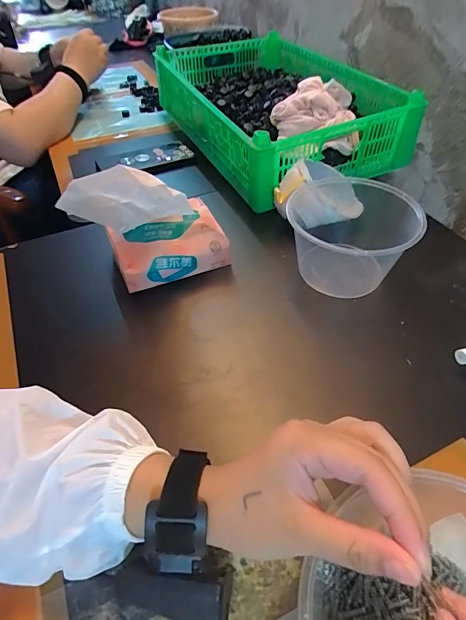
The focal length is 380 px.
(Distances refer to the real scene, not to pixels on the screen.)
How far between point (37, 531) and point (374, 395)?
0.29 meters

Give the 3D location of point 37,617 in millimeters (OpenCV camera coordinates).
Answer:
(-130, 205, 253)

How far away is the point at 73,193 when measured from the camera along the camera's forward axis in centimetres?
40.7

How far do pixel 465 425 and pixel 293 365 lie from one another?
159mm

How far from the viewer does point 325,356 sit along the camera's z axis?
0.40m

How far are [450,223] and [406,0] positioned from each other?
0.36 metres

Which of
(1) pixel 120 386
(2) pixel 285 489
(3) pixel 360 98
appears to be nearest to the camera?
(2) pixel 285 489

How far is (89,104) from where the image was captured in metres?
0.84

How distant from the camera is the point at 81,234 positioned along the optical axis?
533 mm

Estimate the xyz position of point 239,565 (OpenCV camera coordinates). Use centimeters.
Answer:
(0.5, 18.1, 26.8)

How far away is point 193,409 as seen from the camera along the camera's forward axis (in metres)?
0.35

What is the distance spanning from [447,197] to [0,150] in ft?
2.58

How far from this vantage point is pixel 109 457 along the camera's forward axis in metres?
0.25

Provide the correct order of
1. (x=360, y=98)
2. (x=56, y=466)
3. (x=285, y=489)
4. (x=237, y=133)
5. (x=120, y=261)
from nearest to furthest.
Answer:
(x=285, y=489), (x=56, y=466), (x=120, y=261), (x=237, y=133), (x=360, y=98)

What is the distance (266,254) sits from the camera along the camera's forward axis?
0.52 m

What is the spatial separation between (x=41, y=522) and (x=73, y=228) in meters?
0.41

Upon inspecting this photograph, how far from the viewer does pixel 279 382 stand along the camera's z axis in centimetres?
37.0

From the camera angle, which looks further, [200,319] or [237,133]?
[237,133]

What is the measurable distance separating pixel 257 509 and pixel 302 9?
100.0 centimetres

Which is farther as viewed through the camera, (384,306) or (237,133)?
(237,133)

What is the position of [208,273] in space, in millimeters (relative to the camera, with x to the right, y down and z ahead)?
(-32, -46, 481)

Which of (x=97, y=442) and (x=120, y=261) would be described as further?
(x=120, y=261)

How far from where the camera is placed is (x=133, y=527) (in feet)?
0.79
